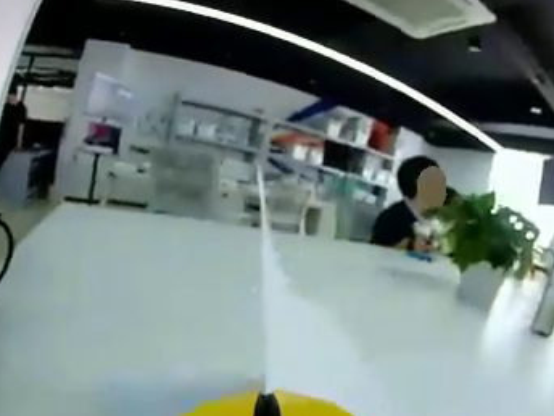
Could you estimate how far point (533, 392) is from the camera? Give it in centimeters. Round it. 37 centimeters.
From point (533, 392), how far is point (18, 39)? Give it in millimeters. I get 823 millimeters.
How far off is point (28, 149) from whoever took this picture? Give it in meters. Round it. Somewhere near 3.50 meters.
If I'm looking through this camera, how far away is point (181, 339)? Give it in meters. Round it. It's roughly 0.38 meters from the lens.
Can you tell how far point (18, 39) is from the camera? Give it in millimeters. 230 millimeters, roughly.
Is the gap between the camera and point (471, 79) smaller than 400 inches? Yes
